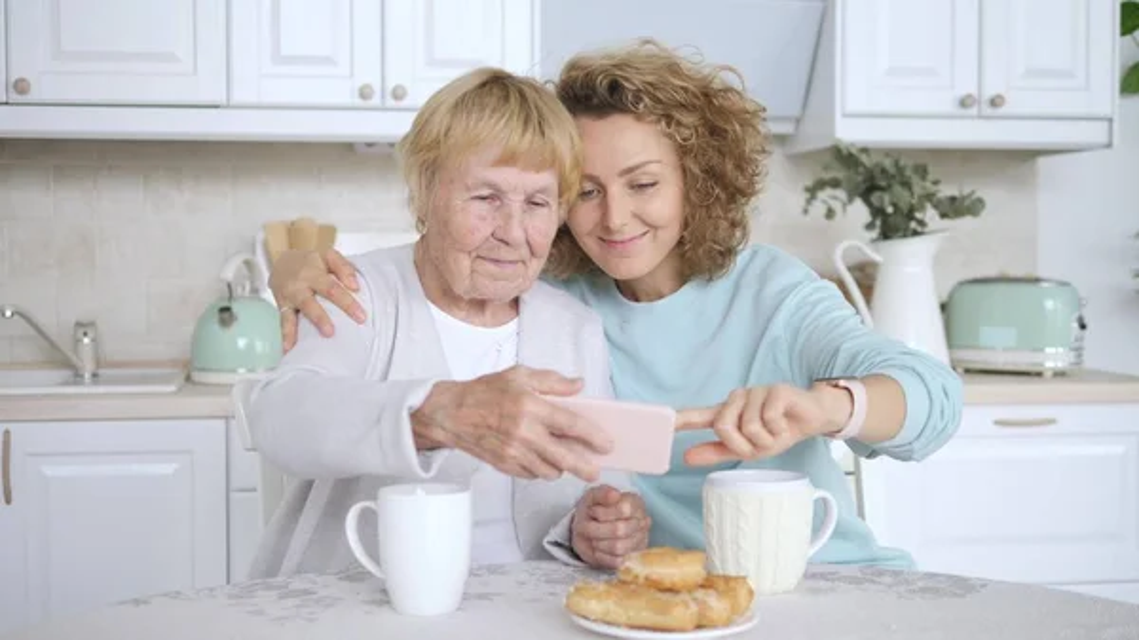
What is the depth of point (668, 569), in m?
1.20
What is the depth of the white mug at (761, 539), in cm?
130.2
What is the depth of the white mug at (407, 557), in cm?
122.6
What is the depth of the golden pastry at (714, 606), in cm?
115.2
